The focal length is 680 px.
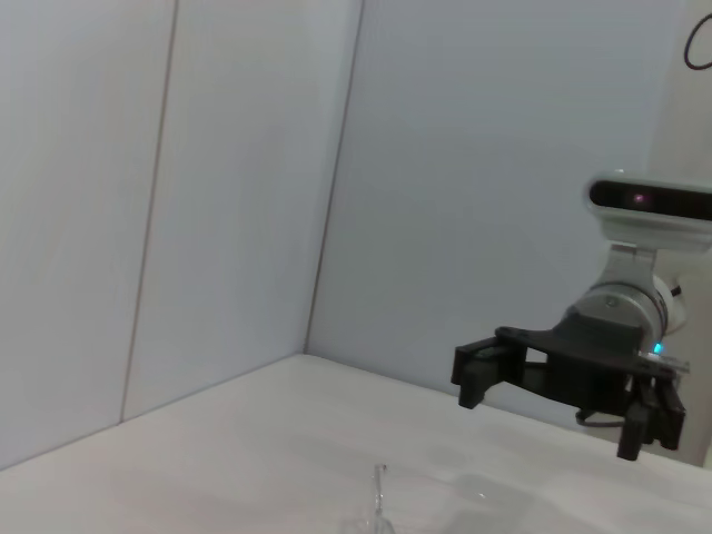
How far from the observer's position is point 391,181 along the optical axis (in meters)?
0.903

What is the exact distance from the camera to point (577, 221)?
32.78 inches

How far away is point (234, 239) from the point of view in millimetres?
725

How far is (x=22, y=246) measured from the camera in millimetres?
471

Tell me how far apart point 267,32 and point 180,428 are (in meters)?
0.405

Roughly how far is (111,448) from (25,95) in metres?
0.291

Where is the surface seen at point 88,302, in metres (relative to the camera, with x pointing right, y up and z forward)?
(-0.207, -0.026, 0.542)

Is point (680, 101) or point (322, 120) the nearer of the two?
point (322, 120)

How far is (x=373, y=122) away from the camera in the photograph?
0.906 meters

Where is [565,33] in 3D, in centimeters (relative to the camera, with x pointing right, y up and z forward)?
(26.2, 28.5, 82.5)

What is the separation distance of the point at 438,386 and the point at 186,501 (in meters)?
0.457

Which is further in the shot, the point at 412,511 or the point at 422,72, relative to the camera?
the point at 422,72

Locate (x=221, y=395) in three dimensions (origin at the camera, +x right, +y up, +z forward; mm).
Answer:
(-138, -137, 737)

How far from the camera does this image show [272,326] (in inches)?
33.66

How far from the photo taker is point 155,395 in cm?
65.3

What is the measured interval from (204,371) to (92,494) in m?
0.240

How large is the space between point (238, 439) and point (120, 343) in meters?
0.141

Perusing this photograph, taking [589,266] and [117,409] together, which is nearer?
[117,409]

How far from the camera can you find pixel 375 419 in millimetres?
750

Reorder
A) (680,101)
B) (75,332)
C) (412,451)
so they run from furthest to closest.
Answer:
(680,101)
(412,451)
(75,332)

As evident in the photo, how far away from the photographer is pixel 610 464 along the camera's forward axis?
751 mm

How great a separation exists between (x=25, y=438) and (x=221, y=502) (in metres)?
0.154

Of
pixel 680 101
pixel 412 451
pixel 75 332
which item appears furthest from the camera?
pixel 680 101
